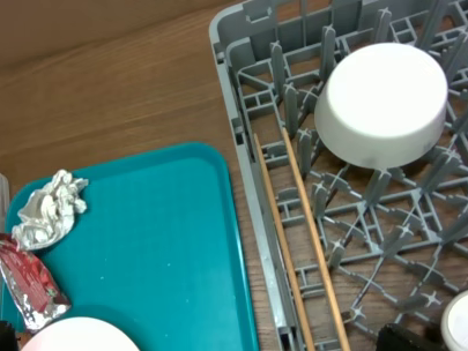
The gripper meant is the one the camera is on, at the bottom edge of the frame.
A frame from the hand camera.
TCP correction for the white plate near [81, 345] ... left: 12.8 cm, down: 24.2 cm
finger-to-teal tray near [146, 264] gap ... 34.4 cm
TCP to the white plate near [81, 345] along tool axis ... 24.1 cm
